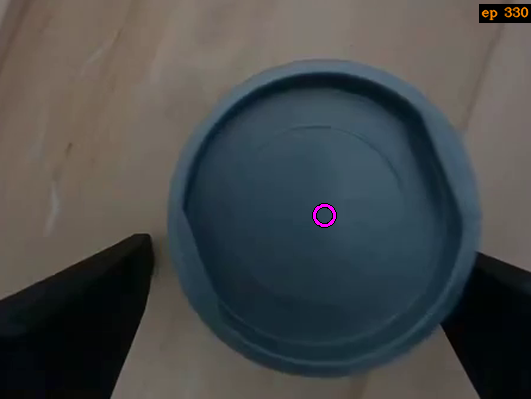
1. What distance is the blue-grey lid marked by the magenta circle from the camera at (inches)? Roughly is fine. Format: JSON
{"value_in": 4}
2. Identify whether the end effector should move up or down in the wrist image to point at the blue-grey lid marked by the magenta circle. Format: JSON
{"value": "up"}
